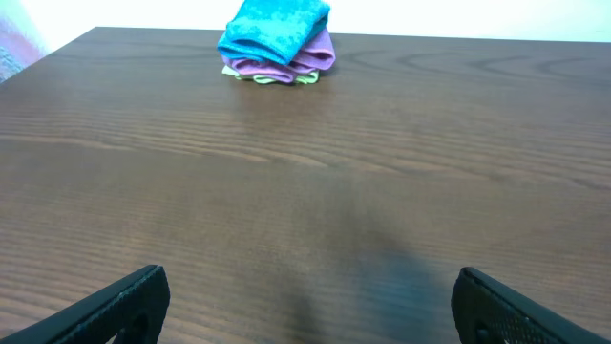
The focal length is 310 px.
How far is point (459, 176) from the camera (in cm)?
30.8
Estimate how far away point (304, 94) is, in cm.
42.2
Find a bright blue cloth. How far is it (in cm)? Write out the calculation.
Pixel: (274, 25)
Edge pixels: (224, 32), (318, 32)
Size in the image = 318 - 224 = 94 px
Real size ~ 12.3 cm
Depth = focal length * real size / size in the image = 310 * 12.3 / 94 = 40.6 cm
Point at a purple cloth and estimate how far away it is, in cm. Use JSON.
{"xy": [315, 57], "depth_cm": 42.5}
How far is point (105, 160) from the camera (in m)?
0.339
